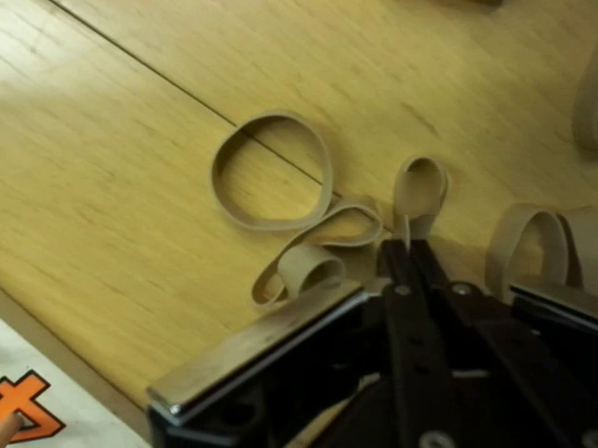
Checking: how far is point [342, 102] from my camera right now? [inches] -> 6.2
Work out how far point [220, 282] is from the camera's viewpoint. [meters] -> 0.173
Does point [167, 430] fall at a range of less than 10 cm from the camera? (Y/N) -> Y.
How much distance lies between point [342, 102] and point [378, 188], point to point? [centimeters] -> 3.4
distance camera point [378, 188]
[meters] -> 0.166
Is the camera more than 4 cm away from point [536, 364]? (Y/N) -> Y.
